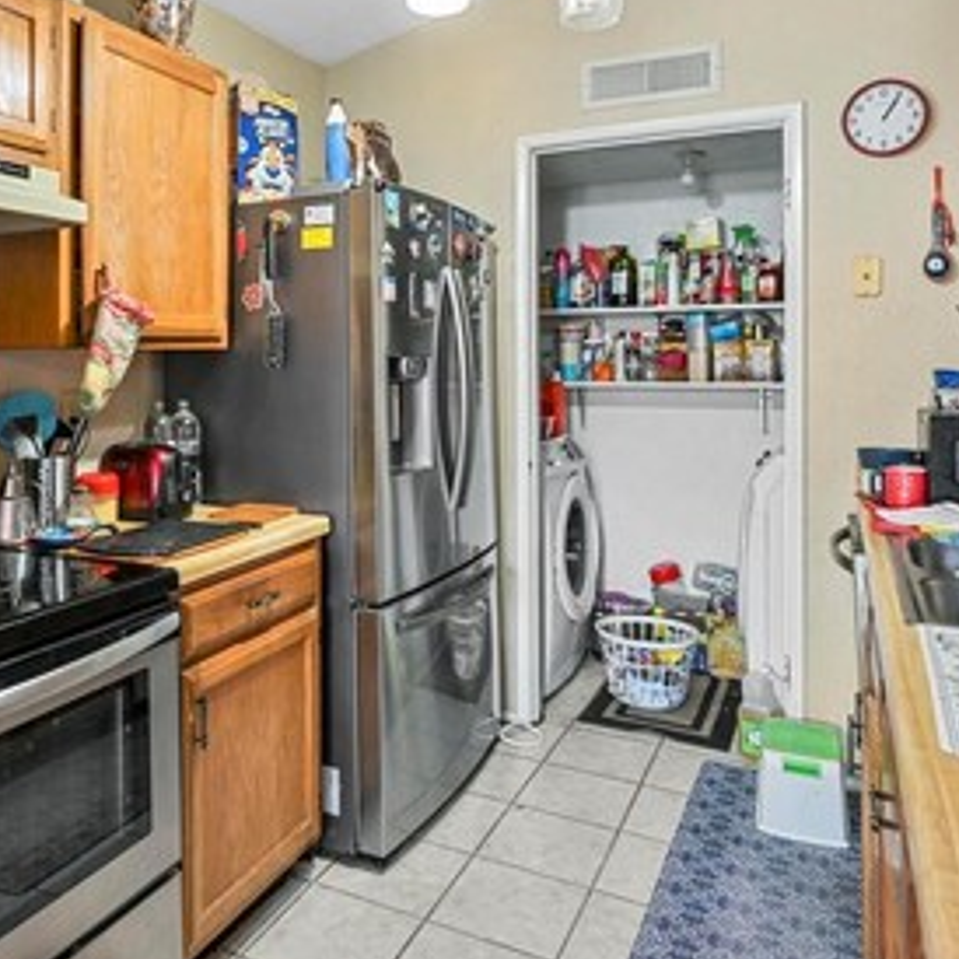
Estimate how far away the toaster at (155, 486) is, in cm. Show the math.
Edge pixels: (104, 470), (194, 470)
Real span ≈ 22.4 cm
Apparent span = 194 - 104 = 90 px
Focal length ≈ 950 px
Distance from the camera = focal length * real span / apparent span = 950 * 22.4 / 90 = 236.4 cm
